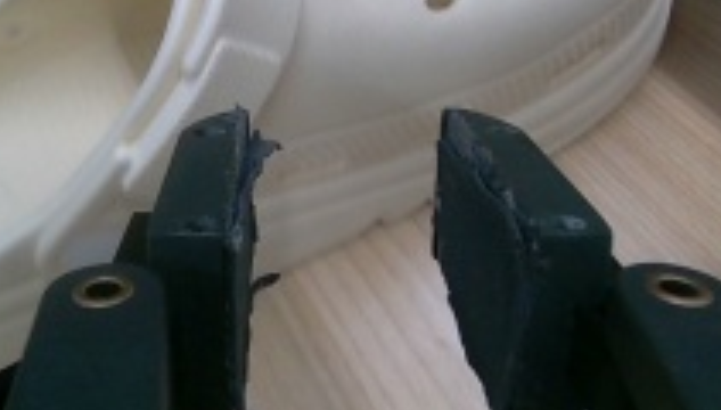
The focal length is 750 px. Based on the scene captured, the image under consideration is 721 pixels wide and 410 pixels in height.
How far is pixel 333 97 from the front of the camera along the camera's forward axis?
0.522ft

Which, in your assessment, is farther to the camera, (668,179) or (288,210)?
(668,179)

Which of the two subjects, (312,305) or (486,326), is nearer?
(486,326)

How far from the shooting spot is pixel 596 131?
0.722ft

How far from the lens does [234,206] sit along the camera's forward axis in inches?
3.16

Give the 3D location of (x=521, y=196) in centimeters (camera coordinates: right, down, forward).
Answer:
(1.7, -0.1, 8.2)

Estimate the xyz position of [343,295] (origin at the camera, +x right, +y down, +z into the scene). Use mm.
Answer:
(-5, 24, 205)

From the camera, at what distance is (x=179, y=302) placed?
7.5 centimetres

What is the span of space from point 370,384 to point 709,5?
15.6 cm

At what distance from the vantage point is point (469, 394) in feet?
0.625

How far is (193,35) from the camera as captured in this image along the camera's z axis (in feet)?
0.431

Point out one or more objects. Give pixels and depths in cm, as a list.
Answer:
- clog (247, 46): 13.4 cm

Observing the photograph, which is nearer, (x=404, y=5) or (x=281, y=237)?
(x=404, y=5)

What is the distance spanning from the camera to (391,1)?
0.160 meters

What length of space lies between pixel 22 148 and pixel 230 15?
94 mm

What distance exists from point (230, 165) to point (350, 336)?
4.72 inches

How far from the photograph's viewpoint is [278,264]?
8.05 inches

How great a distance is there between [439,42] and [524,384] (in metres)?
0.100
